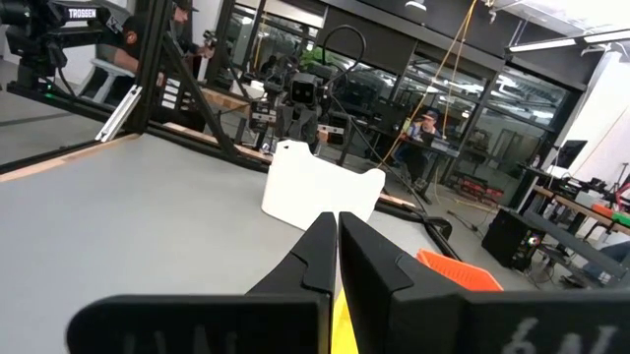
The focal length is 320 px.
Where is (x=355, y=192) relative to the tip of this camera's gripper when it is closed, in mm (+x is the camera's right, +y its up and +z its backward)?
(62, -10, -428)

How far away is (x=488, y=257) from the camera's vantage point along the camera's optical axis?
3176 mm

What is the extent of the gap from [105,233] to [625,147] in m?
5.413

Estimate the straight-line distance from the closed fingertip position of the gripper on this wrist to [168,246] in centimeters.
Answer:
35.0

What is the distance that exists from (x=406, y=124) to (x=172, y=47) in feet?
12.112

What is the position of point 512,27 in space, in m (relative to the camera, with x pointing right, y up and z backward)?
(2.651, 1.966, -4.211)

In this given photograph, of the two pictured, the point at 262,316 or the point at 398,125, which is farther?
the point at 398,125

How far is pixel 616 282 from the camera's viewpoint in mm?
2457

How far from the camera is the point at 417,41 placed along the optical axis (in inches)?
167.02

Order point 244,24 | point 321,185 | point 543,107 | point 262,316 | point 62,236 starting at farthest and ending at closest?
point 543,107
point 244,24
point 321,185
point 62,236
point 262,316

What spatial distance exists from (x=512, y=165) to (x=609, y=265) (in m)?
2.457

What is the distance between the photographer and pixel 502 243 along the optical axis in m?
3.203

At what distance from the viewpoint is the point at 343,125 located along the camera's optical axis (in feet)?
1.939

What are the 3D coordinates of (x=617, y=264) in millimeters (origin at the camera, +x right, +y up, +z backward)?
(2350, -686, -2448)

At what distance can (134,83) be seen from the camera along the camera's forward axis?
2.503 ft

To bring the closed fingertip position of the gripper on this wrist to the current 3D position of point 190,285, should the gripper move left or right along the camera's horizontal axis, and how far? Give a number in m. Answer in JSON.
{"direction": "left", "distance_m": 0.143}

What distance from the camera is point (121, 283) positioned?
31.5cm

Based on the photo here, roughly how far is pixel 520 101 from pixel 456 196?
5.216 feet

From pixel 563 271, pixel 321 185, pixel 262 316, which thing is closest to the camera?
pixel 262 316

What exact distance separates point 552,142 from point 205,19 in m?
4.830

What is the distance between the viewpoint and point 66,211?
0.388 m

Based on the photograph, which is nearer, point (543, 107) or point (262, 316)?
point (262, 316)

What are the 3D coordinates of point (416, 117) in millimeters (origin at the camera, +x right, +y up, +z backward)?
(1389, 769, -4271)

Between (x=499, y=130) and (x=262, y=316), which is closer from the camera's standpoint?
(x=262, y=316)

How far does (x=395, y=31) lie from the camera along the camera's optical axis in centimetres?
419.5

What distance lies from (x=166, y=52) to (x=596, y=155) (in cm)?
509.5

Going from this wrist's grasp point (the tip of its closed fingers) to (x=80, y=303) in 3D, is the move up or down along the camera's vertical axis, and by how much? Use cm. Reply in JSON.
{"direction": "down", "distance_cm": 9.5}
